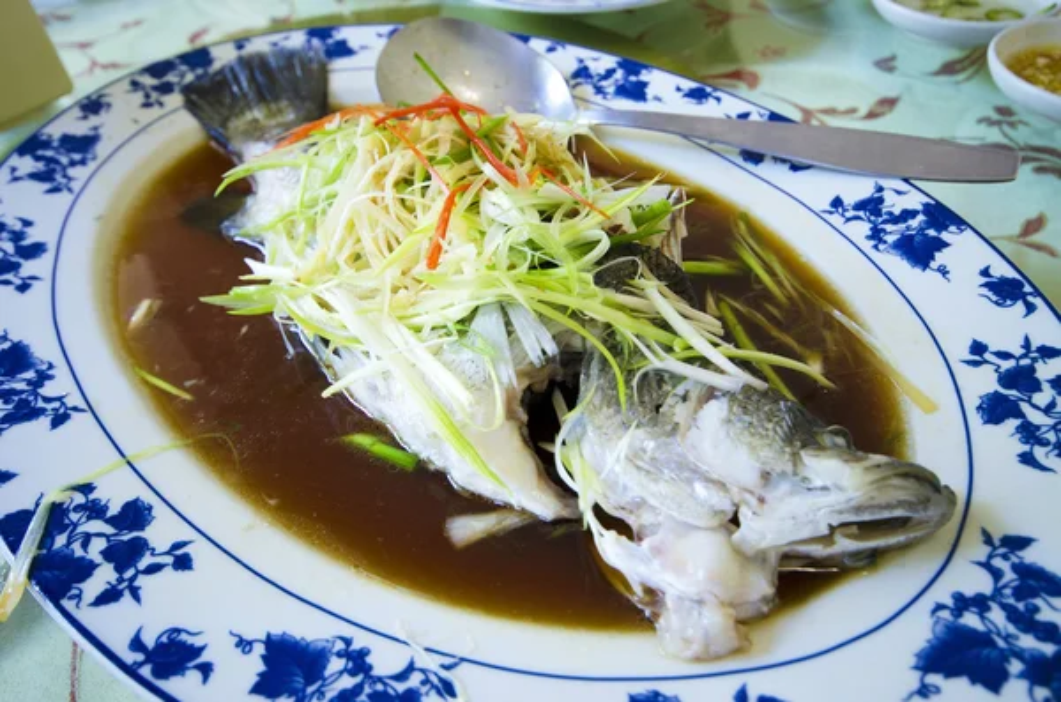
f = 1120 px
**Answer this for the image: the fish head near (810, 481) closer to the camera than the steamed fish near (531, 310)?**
yes

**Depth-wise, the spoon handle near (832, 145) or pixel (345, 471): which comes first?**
pixel (345, 471)

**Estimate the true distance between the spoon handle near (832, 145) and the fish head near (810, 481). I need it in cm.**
14.7

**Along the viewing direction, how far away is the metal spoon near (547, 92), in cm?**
40.4

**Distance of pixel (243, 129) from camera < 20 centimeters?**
no

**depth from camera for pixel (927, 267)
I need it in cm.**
32.9

